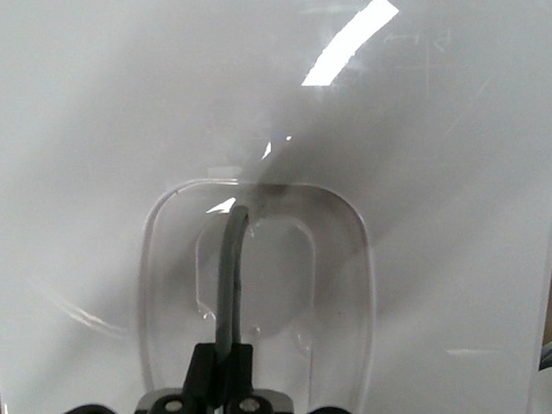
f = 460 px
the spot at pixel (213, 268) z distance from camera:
19.0 centimeters.
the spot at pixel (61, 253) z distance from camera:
18.2 centimeters.
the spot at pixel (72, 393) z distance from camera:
19.3 centimeters.
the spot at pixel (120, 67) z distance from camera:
17.0 centimeters.
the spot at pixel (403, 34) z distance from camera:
16.9 centimeters.
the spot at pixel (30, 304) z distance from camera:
18.4 centimeters.
